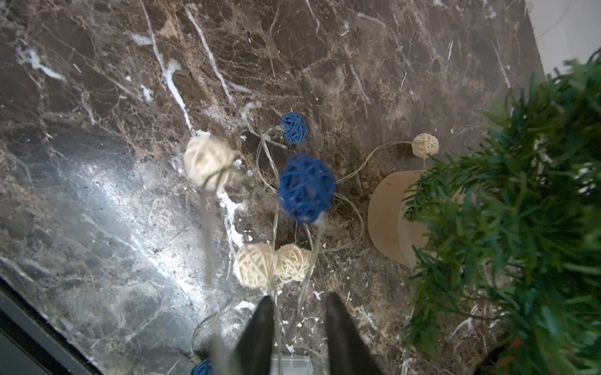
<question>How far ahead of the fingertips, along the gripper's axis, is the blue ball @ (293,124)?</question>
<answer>16 cm</answer>
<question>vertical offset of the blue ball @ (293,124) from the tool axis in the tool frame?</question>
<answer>up 4 cm</answer>
